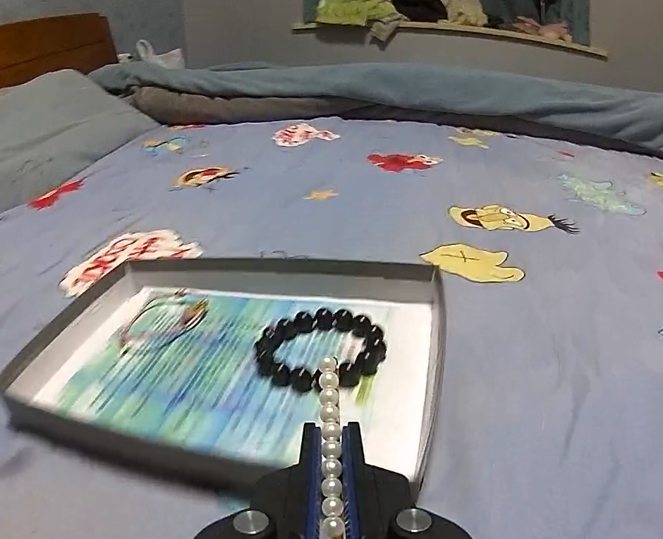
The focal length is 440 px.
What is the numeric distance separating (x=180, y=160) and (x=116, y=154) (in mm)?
208

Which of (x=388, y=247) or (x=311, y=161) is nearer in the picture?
(x=388, y=247)

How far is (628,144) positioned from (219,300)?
106.1 cm

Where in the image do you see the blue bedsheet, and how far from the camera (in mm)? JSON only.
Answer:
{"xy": [580, 365], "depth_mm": 260}

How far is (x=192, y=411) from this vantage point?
0.254 meters

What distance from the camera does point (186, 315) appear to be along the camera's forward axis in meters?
0.353

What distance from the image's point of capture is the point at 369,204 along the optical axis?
55.6 centimetres

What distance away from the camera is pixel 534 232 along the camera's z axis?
0.462m

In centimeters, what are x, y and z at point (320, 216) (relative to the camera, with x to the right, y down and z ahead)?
(-1.3, -6.5, 52.9)

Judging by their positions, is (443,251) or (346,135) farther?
(346,135)

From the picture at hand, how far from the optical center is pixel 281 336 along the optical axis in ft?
1.010

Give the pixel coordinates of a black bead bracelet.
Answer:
[322,347]

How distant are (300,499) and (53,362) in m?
0.315

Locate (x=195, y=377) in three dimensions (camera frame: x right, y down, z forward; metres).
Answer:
(-0.095, 0.073, 0.283)

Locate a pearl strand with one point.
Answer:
(331, 435)

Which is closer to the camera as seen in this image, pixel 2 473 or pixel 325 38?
pixel 2 473

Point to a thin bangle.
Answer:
(163, 322)

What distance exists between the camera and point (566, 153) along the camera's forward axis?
82.4 cm

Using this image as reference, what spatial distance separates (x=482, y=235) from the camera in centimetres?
45.8

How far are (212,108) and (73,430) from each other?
1113mm

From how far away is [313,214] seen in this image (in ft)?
1.775
